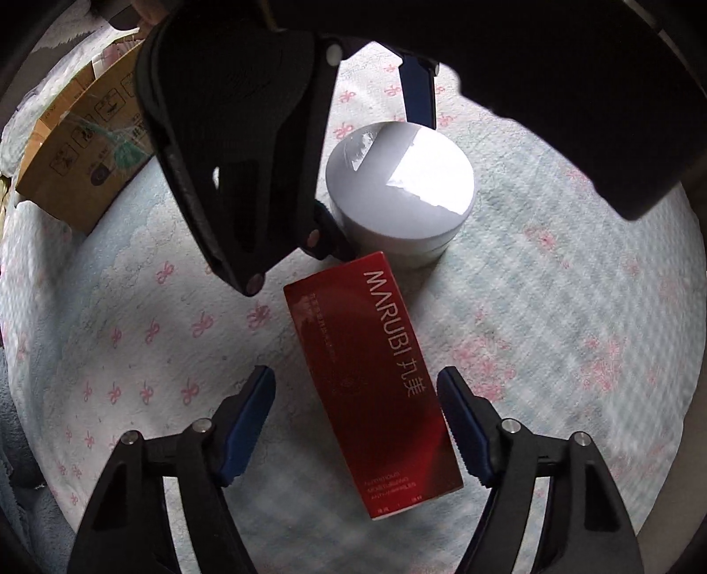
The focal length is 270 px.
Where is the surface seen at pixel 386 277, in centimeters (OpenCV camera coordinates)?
(1.4, -0.7, 10.6)

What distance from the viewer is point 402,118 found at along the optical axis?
15.8 centimetres

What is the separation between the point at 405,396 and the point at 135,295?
16.9 centimetres

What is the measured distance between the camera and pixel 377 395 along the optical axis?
9.9cm

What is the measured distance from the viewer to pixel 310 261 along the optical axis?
0.452ft

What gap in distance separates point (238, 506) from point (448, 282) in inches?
6.57

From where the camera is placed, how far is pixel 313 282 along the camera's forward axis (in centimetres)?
10.8

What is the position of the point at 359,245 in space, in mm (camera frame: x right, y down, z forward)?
(3, -23, 120)

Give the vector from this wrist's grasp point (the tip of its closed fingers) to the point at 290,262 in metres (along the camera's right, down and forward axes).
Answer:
(-0.033, -0.054, 0.008)

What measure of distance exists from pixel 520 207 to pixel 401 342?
0.383 ft

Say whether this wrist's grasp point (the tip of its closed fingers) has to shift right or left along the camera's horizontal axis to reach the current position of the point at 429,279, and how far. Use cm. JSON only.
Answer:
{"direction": "right", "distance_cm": 3.8}

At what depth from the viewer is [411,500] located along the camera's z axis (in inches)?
3.51

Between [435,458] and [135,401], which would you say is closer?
[435,458]

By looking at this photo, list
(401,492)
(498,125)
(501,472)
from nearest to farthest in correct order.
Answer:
(501,472), (401,492), (498,125)

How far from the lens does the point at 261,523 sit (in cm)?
10.5

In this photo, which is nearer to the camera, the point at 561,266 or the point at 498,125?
the point at 561,266

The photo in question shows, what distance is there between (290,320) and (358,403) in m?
0.054

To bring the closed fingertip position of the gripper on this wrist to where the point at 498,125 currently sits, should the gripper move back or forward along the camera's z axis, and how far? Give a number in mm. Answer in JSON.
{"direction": "forward", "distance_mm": 24}

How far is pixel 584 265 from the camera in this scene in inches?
5.05

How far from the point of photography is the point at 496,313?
4.95 inches

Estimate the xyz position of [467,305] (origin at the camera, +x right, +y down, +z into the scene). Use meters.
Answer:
(0.058, 0.005, 0.128)

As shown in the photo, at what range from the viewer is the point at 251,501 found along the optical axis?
0.108 m

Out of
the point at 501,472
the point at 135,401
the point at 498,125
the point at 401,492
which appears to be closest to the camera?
the point at 501,472

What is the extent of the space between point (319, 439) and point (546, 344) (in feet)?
0.427

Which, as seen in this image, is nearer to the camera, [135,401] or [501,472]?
[501,472]

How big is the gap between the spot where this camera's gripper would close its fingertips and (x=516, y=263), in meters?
0.106
